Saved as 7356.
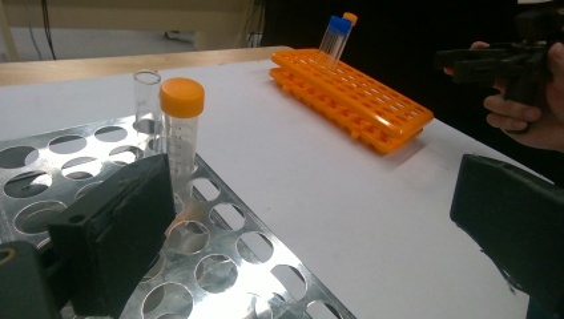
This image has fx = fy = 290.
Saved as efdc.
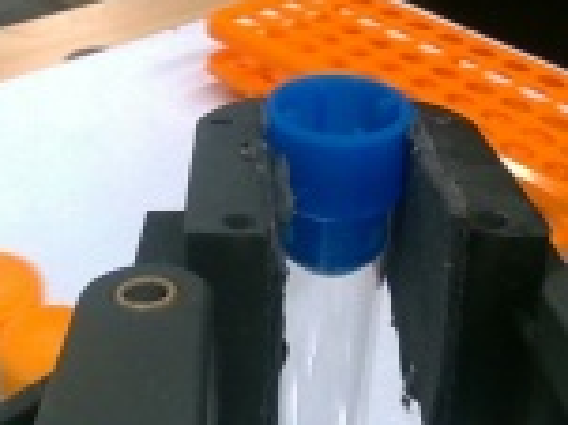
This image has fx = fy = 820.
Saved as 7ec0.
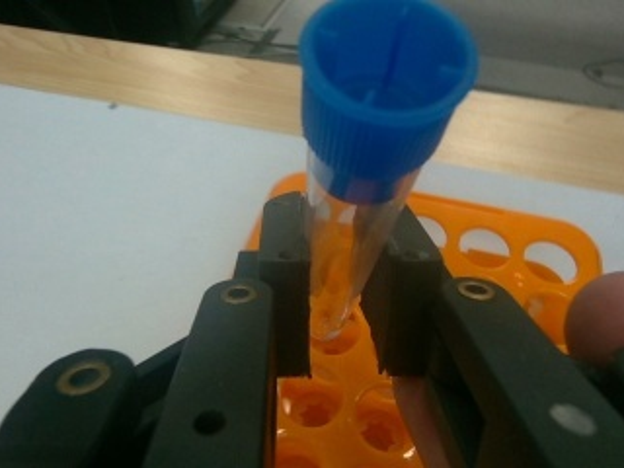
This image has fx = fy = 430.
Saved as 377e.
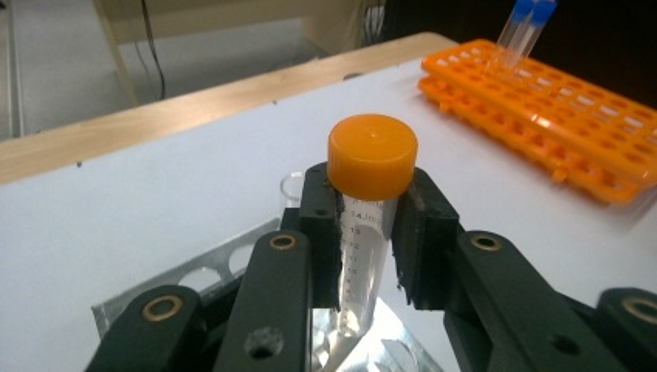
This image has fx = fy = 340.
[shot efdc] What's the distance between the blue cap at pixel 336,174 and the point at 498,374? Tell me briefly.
Just about 1.2 in.

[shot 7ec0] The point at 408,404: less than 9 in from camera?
yes

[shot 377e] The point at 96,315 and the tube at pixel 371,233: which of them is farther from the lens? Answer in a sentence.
The point at 96,315 is further.

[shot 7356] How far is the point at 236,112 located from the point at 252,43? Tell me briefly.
About 64.6 in apart.

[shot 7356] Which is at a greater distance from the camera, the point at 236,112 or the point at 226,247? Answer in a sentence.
The point at 236,112 is the more distant one.

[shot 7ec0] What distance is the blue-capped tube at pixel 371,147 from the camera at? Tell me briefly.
Close to 2.0 in.

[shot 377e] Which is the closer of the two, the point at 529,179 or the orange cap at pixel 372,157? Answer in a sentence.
Pretty sure it's the orange cap at pixel 372,157.

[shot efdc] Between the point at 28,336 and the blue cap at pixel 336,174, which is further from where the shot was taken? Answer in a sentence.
The point at 28,336 is deeper.

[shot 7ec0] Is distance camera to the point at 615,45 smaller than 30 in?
no

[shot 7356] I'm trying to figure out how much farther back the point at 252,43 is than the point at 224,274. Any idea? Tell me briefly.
68.3 in behind.

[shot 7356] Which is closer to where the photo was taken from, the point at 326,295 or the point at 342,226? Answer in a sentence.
The point at 326,295 is in front.

